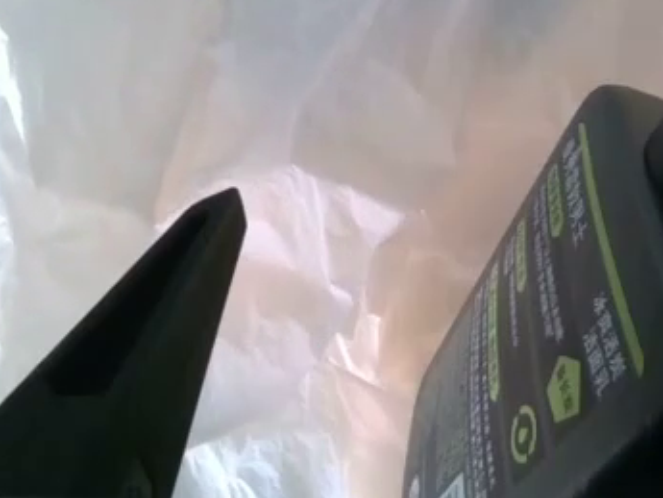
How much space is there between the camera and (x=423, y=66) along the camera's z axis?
15.6 cm

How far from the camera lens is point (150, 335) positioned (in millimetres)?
90

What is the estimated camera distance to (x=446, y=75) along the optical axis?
15.6cm

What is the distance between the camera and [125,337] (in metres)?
0.091

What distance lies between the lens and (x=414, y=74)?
15.7cm

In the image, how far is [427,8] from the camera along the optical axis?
0.151m

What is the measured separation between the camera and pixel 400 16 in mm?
153
